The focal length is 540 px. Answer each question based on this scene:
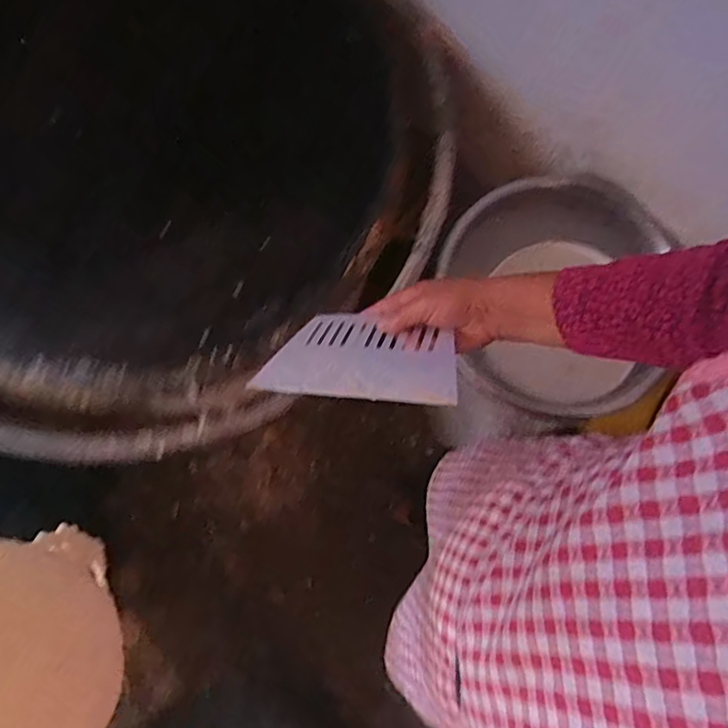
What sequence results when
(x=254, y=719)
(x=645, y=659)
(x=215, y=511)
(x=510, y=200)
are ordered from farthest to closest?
(x=215, y=511)
(x=254, y=719)
(x=510, y=200)
(x=645, y=659)

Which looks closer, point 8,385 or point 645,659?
point 645,659

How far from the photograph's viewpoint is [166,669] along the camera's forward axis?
107.6 cm

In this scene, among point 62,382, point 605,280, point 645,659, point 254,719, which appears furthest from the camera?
point 254,719

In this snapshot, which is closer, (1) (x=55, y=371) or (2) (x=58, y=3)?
(1) (x=55, y=371)

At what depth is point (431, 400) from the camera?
431 millimetres

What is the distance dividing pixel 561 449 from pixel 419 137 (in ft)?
1.337

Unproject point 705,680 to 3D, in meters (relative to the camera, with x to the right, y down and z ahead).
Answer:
(0.124, 0.115, 0.197)

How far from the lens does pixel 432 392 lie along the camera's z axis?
0.436m

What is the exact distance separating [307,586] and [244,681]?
0.721 ft

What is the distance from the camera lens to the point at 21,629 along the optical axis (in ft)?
0.667

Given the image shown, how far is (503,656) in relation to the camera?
0.305 m

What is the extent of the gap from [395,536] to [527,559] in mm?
968

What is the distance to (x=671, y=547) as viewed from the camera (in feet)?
0.731

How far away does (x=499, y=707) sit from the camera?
1.009 feet

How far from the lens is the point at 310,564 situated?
4.057ft

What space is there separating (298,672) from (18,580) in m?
1.093

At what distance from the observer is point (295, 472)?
1.259m

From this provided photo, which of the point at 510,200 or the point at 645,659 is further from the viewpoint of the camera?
the point at 510,200

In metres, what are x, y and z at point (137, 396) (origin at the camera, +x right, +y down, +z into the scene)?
(-0.237, 0.034, 0.566)

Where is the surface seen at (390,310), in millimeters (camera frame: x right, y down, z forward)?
(26, -53, 533)

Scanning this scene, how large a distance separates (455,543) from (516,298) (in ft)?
0.715

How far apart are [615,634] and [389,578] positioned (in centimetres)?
106.9
